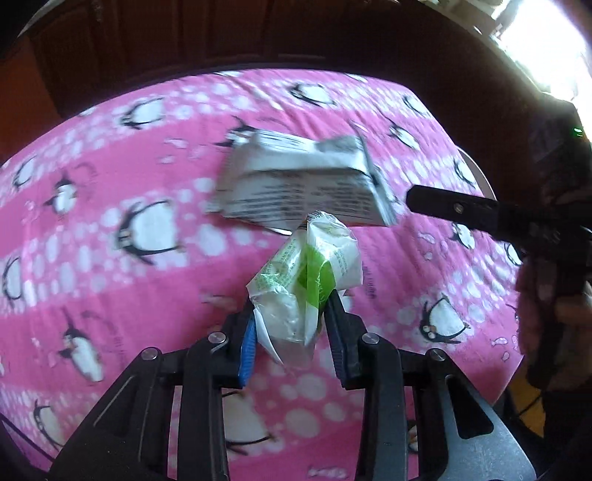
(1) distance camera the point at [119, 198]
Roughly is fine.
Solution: 0.14 m.
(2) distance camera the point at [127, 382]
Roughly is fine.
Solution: 0.05 m.
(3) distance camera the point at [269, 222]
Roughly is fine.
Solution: 0.16 m.
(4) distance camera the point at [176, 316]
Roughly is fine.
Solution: 0.13 m.
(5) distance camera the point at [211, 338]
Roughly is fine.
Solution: 0.08 m.
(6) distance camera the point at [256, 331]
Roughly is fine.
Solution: 0.10 m.
